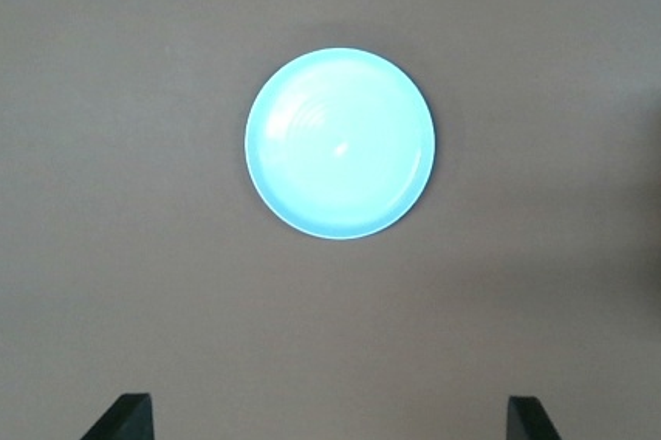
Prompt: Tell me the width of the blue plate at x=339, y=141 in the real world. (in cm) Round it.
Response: About 19 cm

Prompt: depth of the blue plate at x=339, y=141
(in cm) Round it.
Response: About 60 cm

